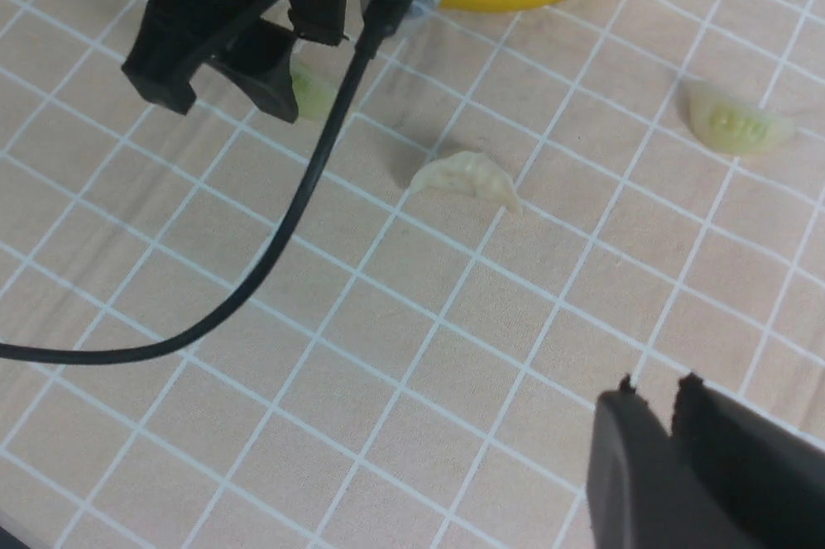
Prompt: Viewing this photo upside down, on which side of the translucent light-green dumpling at x=740, y=130 does the small cream crescent dumpling at x=464, y=174 appear: right or left?
Response: right

Prompt: To wedge a folded napkin into the gap between the small cream crescent dumpling at x=464, y=174 and the translucent light-green dumpling at x=740, y=130, which side of the small cream crescent dumpling at x=464, y=174 should it go against, from the camera's view: right or left?
Response: right

